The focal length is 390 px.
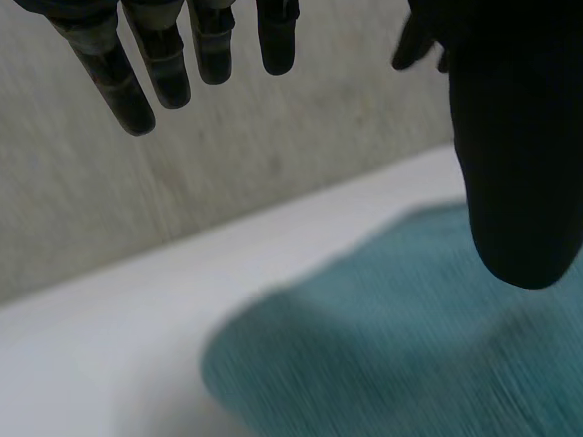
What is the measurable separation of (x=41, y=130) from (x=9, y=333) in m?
0.261

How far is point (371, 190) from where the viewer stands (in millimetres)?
688

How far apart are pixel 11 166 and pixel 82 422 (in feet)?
1.252

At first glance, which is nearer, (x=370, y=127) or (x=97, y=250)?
(x=97, y=250)

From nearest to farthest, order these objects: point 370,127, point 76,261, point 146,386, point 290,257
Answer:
point 146,386 < point 290,257 < point 76,261 < point 370,127

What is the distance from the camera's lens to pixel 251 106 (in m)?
0.654

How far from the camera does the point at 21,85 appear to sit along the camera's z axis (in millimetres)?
501

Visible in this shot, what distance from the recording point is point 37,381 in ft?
1.084

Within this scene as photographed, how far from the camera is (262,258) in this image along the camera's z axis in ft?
1.641

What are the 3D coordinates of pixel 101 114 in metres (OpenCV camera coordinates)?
(-0.267, -0.146, 0.549)

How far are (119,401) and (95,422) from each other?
0.020 meters

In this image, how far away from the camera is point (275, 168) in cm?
69.0

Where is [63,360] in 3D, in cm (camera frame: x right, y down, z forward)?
(-20.9, 13.0, 35.6)

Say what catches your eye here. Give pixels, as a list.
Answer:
- towel (440, 358)

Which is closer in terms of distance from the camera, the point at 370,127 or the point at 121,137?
the point at 121,137

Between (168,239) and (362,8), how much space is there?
1.808 ft

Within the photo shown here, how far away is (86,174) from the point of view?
55.0 cm

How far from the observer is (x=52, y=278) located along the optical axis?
0.544 meters
